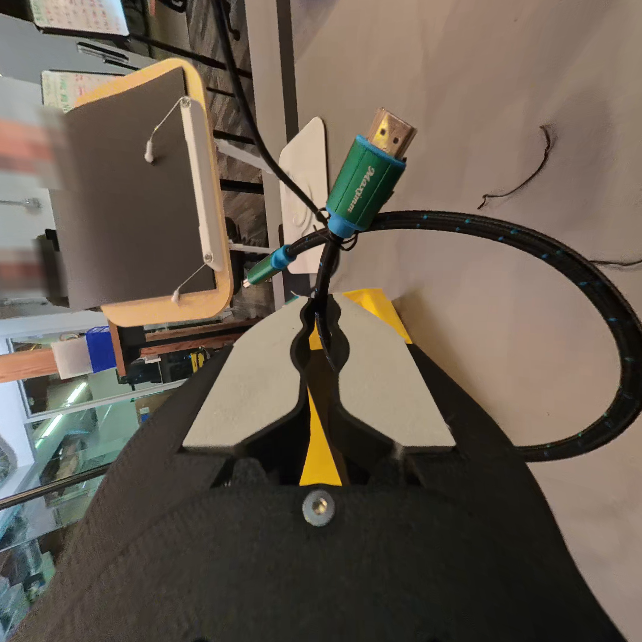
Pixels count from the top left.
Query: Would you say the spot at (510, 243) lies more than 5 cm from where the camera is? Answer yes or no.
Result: yes
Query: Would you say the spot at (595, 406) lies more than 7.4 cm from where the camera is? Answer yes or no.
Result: yes
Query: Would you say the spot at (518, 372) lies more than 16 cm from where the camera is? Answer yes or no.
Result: yes
